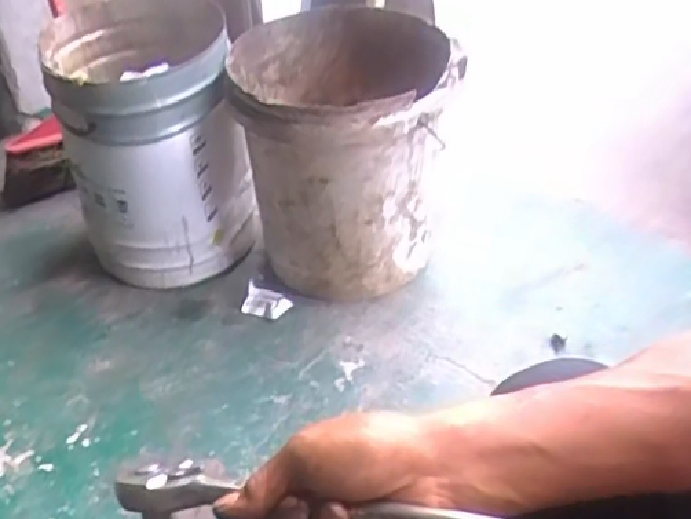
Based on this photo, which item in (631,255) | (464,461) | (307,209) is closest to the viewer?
(464,461)

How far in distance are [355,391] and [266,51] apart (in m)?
0.46

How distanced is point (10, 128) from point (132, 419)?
686 mm

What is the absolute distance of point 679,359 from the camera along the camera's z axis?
1.295ft

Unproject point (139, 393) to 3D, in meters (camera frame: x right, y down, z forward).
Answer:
(-0.261, 0.169, 0.982)

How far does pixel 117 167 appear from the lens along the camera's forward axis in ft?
3.19

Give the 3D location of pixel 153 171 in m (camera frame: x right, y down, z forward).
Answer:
(-0.242, -0.111, 0.984)

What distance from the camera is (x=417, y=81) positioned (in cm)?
114.8

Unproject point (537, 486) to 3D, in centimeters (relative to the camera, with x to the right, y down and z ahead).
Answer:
(9.1, 10.9, 38.2)

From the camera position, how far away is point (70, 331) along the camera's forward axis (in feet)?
3.44

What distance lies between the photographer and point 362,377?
1.01 m

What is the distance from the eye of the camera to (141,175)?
985mm

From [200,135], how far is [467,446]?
0.70 meters

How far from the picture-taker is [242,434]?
937mm

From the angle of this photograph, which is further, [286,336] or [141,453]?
[286,336]

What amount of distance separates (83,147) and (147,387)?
31.3 cm

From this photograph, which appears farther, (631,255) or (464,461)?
(631,255)

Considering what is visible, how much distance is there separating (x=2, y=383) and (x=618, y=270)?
855 millimetres

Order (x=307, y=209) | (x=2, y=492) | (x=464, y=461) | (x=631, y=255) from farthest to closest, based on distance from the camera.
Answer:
(x=631, y=255) > (x=307, y=209) > (x=2, y=492) > (x=464, y=461)

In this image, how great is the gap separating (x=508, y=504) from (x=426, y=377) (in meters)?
0.62

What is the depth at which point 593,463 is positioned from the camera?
379 mm

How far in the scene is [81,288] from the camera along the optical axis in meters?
1.11

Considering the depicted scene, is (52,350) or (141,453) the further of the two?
(52,350)
